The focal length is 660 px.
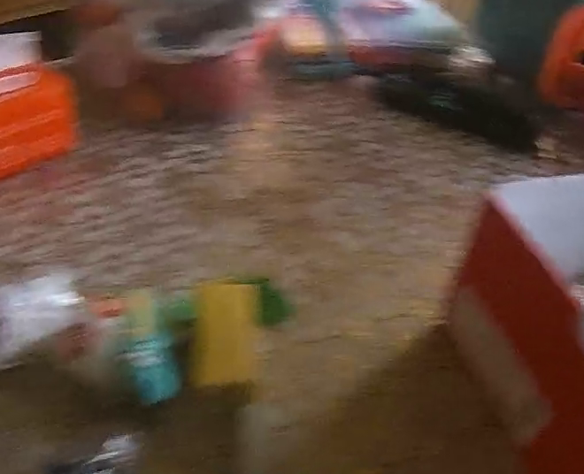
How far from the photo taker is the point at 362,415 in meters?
0.364

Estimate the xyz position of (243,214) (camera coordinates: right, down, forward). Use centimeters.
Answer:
(-3.5, -1.7, 48.6)

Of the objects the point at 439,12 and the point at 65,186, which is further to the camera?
the point at 439,12

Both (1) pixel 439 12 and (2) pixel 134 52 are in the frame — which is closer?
(2) pixel 134 52

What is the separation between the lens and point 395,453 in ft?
1.139

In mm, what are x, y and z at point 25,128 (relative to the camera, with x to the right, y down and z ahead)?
(-203, -90, 476)

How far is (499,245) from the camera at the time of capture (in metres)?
0.350

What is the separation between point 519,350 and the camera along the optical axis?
0.344 m

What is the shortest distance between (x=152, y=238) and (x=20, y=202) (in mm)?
113

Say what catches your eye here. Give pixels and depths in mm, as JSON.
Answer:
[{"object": "yellow block", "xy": [224, 346], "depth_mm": 349}]

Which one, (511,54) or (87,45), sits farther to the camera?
(511,54)

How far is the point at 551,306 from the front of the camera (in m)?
0.314

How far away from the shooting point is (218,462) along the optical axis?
33.2 centimetres

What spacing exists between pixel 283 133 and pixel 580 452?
1.212 feet

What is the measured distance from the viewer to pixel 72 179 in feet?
1.641

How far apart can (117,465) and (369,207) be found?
284 mm

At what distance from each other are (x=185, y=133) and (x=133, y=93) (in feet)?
0.191

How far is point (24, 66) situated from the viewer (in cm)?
48.0
